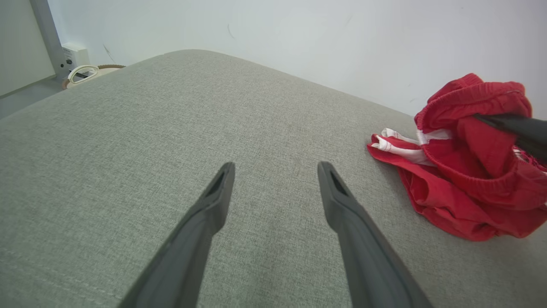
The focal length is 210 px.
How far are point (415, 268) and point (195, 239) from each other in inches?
6.93

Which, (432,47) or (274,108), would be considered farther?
(432,47)

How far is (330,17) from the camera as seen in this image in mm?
492

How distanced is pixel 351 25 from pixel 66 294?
619mm

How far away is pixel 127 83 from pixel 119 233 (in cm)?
21.0

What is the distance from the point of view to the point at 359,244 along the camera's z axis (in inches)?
2.47

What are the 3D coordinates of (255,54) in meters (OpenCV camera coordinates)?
(-0.046, -0.257, 0.570)

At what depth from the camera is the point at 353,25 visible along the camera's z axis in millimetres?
491

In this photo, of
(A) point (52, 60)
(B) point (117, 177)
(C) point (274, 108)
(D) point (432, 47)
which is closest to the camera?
(B) point (117, 177)

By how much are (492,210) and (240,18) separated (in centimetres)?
59.6

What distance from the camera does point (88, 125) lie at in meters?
0.197

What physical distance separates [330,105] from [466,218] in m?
0.214

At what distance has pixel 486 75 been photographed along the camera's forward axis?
0.485m

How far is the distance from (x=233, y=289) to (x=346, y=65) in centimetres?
55.6

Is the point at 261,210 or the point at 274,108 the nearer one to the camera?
the point at 261,210

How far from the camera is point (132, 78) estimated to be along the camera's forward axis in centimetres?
27.9

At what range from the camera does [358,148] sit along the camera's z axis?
0.816ft

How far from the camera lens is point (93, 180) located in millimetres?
158

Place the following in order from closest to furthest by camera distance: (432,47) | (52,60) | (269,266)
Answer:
(269,266) < (432,47) < (52,60)

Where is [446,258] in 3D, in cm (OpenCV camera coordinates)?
(14.9, 9.4, 17.0)

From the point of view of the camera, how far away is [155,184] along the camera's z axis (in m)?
0.166

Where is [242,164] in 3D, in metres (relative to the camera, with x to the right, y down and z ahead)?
(-0.028, 0.015, 0.196)

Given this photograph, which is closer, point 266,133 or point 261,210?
point 261,210
